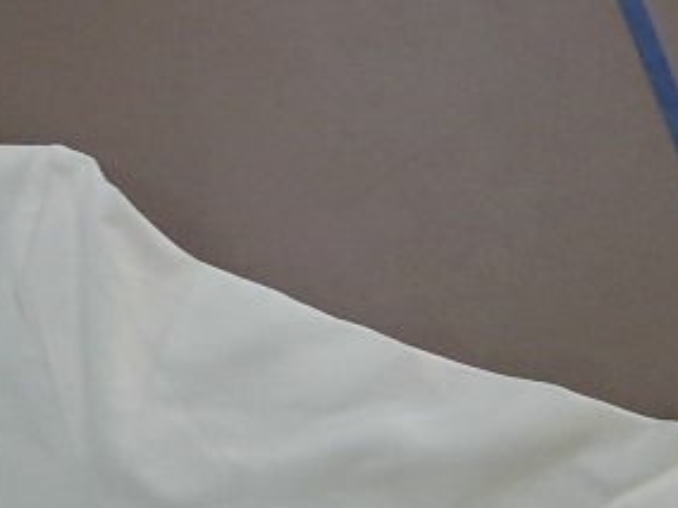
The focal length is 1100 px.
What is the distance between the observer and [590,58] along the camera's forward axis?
458 mm

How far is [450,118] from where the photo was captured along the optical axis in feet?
1.471

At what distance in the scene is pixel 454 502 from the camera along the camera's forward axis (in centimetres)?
38.8

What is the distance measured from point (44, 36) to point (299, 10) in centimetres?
11.0

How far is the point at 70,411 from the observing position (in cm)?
40.1

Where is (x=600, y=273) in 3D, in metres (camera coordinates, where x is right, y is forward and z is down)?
(0.097, 0.421, 0.007)

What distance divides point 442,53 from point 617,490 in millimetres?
187

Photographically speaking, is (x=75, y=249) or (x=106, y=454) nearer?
(x=106, y=454)

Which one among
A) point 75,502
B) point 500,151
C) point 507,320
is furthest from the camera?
point 500,151

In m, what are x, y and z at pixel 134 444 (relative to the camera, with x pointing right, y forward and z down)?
(-0.074, 0.395, 0.069)

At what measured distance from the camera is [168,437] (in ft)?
1.301

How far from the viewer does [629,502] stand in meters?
0.244

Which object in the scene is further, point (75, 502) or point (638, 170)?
point (638, 170)

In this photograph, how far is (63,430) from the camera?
1.305 feet

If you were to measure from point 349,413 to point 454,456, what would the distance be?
1.57 inches

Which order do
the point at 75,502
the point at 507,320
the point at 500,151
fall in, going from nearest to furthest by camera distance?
the point at 75,502
the point at 507,320
the point at 500,151

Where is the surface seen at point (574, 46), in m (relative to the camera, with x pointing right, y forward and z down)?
(0.096, 0.461, -0.085)

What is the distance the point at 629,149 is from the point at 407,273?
10.2cm

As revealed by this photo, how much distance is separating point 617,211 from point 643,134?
3.6cm

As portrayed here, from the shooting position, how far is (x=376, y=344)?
411 millimetres

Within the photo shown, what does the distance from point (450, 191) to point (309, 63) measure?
8.2 centimetres

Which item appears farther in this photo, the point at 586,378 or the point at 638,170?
the point at 638,170

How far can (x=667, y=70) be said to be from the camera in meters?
0.455
